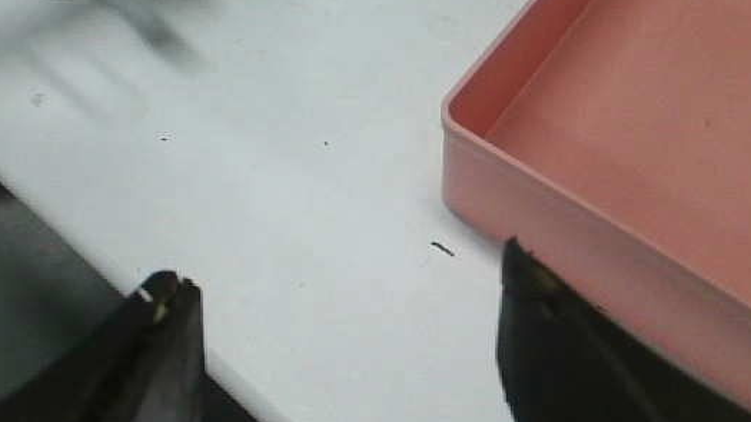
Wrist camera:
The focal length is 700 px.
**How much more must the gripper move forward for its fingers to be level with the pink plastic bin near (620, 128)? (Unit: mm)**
Approx. 331 millimetres.

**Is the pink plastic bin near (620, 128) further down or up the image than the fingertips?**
In the image, the pink plastic bin near (620, 128) appears further up.

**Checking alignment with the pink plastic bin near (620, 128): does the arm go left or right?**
Right for the pink plastic bin near (620, 128).

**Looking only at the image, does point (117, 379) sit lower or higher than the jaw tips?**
In the image, point (117, 379) appears lower than the jaw tips.

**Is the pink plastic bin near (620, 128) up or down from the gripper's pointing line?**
Go down.

